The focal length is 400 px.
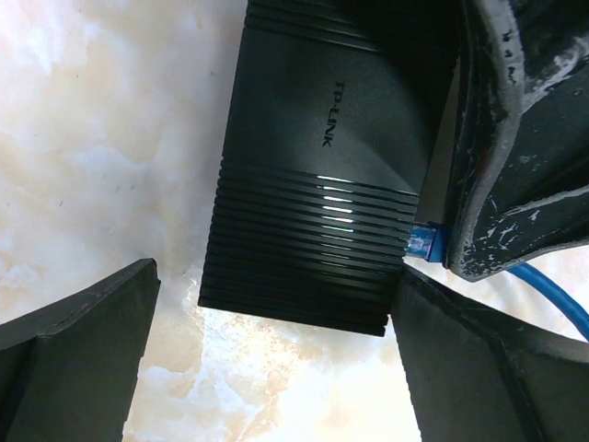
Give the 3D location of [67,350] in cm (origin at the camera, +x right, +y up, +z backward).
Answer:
(-5.0, -2.8, -8.3)

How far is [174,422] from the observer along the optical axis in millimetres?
171

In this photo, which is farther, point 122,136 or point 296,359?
point 296,359

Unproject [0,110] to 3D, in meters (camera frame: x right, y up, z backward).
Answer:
(-0.108, 0.040, -0.137)

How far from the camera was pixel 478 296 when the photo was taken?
0.168 metres

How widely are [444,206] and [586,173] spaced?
55 mm

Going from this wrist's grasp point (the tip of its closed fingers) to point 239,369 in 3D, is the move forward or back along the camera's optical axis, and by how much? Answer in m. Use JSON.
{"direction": "forward", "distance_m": 0.019}

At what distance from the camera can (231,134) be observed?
120 millimetres

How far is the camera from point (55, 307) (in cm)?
9.5

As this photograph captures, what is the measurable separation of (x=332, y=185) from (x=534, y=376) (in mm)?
74

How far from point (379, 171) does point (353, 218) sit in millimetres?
17

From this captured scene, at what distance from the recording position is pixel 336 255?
0.429ft

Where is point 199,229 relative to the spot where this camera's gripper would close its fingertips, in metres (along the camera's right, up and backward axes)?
(-0.027, 0.016, -0.004)

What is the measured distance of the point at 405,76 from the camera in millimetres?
120

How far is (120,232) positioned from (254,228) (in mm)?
60

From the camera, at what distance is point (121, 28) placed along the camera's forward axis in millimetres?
135

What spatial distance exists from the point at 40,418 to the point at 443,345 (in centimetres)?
9.2

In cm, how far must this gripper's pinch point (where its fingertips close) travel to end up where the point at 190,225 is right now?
3.5

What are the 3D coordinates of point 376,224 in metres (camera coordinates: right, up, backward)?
(0.026, -0.001, -0.130)

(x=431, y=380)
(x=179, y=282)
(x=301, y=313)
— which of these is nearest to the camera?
(x=431, y=380)

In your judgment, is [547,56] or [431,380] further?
[431,380]

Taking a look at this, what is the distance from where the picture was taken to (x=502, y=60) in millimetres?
73

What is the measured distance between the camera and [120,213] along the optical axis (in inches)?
5.87

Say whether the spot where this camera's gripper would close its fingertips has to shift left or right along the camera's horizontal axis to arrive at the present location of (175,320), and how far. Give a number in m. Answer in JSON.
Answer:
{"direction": "left", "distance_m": 0.039}

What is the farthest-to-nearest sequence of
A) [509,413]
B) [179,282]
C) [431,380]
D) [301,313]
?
[179,282] > [301,313] > [431,380] > [509,413]

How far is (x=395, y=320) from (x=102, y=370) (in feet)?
0.309
